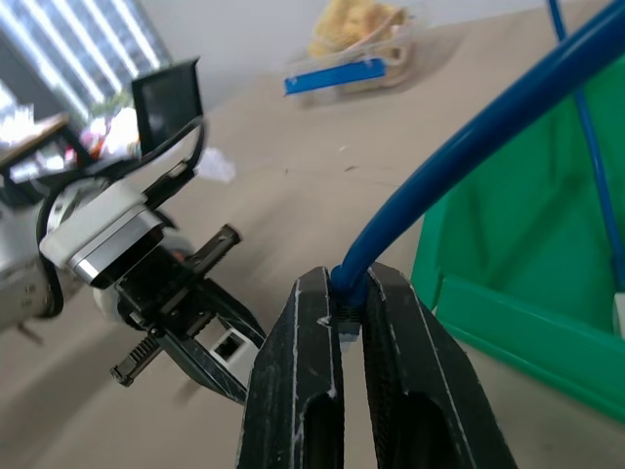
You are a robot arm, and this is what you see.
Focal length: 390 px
Between the surface at 96,185 and the surface at 509,367, the object deeper in the scene is the surface at 96,185.
Between the surface at 342,232 and the surface at 342,40, the object deeper in the scene is the surface at 342,40.
Between the surface at 583,122 and the surface at 410,48, the object deeper in the scene is the surface at 410,48.
From the lens, the surface at 247,346 is about 19 centimetres away.
The surface at 342,40 lies at a distance from the surface at 583,122 of about 36 centimetres.
The segment joining the surface at 247,346 and the surface at 410,48 has a length of 39 centimetres.
Between the surface at 509,367 and the surface at 96,185, the distance is 25 centimetres.
